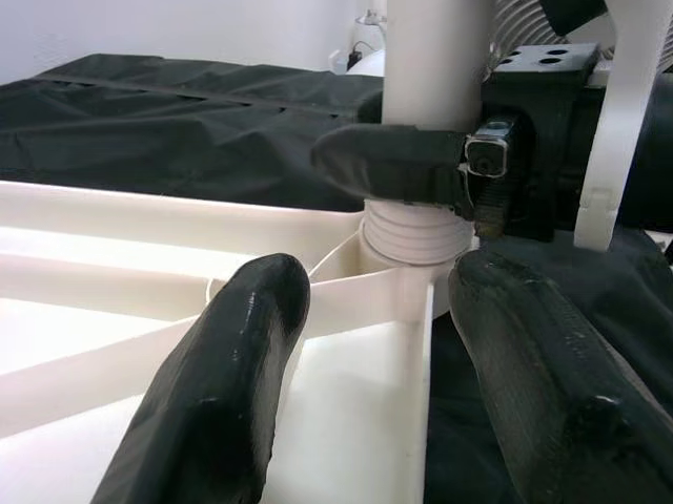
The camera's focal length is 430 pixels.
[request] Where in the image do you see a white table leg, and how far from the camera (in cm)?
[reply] [432, 74], 14 cm
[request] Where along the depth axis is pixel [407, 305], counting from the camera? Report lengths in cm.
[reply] 18 cm
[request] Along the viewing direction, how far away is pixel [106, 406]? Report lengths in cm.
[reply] 16 cm
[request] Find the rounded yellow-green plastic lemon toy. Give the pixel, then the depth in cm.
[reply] not in the image
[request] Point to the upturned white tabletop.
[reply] [126, 305]
